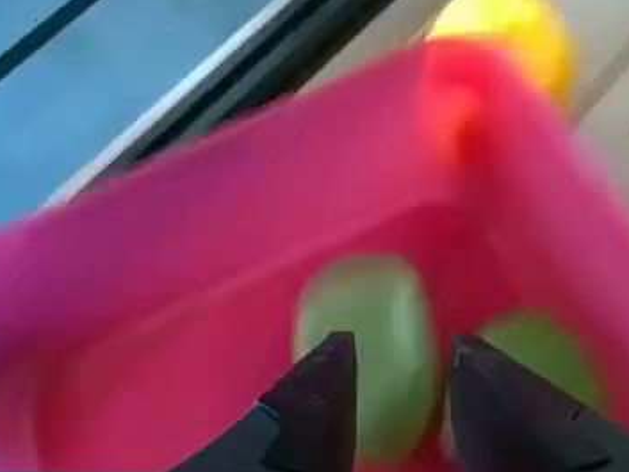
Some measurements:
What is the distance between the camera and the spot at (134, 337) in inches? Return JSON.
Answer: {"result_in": 7.8}
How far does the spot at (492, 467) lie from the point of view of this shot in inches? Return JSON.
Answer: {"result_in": 3.1}
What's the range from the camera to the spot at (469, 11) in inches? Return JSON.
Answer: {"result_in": 7.3}
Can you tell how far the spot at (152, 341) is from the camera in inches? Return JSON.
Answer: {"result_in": 7.8}
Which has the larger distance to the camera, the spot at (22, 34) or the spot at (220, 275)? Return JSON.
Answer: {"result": "spot at (22, 34)"}
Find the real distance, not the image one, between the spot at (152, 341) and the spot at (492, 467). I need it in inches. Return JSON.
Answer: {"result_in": 5.6}
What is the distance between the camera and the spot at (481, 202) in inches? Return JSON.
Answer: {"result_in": 7.5}
